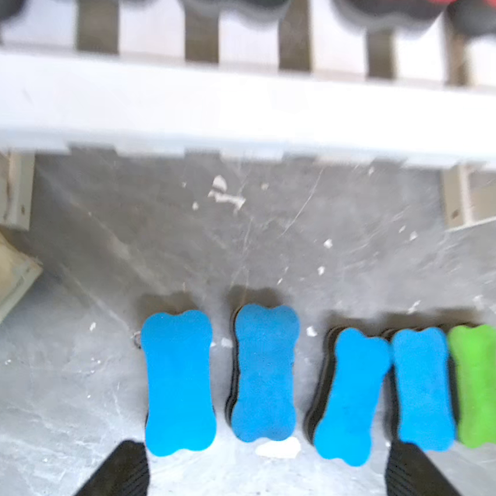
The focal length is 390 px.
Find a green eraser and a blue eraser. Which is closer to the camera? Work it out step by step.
Green eraser: at (473, 342), depth ≈ 25.4 cm
Blue eraser: at (174, 335), depth ≈ 21.8 cm
Comparison: 21.8 < 25.4
Closer: blue eraser
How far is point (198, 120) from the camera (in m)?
0.108
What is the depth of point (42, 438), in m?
0.214
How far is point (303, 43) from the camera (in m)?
0.130
